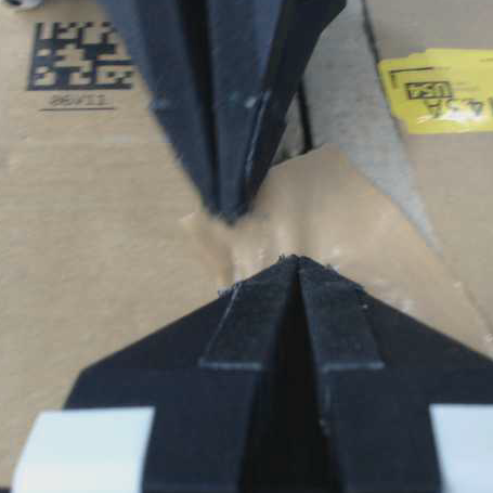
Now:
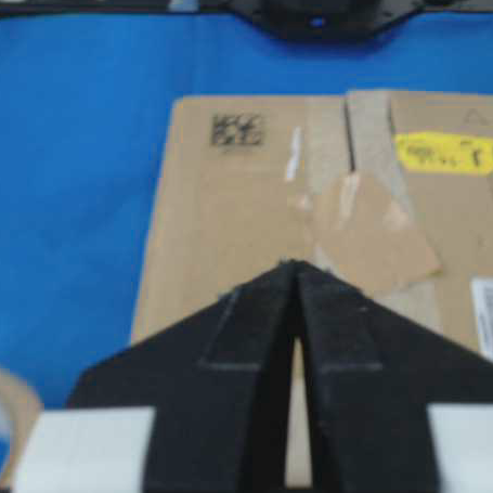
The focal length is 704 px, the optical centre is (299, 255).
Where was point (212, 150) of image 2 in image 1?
[31, 98]
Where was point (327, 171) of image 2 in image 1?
hidden
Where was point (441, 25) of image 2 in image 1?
out of view
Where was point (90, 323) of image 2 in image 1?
out of view
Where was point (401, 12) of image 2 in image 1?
out of view
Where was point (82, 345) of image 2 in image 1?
out of view
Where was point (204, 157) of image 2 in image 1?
[14, 113]
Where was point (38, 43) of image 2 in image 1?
out of view
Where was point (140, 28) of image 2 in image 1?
out of view
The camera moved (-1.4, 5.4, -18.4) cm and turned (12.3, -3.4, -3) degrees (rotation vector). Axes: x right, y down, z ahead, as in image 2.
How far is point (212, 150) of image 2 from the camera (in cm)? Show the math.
In image 1: (31, 98)
Lens distortion: small
Without the rotation = (31, 98) rotated by (-12.3, 3.4, 3) degrees = (88, 241)
Shift in x = 88 - 212 = -124 px
Pixels from centre = 88 - 299 = -211 px
Depth = (focal length * move right - pixels from centre * move ahead) / shift = (704 * (-1.4) - (-211) * (-18.4)) / (-124) = (-985.6 - 3882.4) / (-124) = -4868 / (-124) = 39.3 cm
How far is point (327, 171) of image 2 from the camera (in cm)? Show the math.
In image 1: hidden, so can't triangulate
Depth: about 37.9 cm
